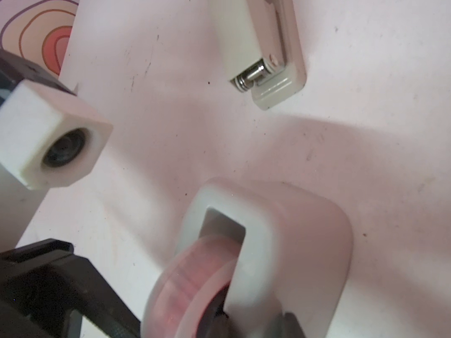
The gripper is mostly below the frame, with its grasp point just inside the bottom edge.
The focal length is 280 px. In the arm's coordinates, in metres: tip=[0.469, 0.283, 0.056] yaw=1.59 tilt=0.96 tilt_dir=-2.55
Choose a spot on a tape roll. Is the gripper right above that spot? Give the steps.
Tape roll: at (197, 275)
Where the gripper would land: (265, 329)
Offset right in the image ≈ -0.023 m
Offset up in the image ≈ 0.015 m
Image right, in the arm's axes = (cos(yaw), sin(yaw)) = (cos(1.59), sin(1.59)) = (-0.019, 1.000)
Image up, in the arm's axes = (-sin(yaw), cos(yaw)) = (-1.000, -0.019)
Move = offset right × image right + offset up × image up = -0.023 × (-0.019, 1.000) + 0.015 × (-1.000, -0.019) = (-0.015, -0.023) m
Target = tip + move = (0.469, 0.283) + (-0.015, -0.023) = (0.454, 0.260) m
Distance to move = √((-0.015)² + (-0.023)²) = 0.027 m
Lined up (within 0.02 m)? 0.027 ≥ 0.02, so no
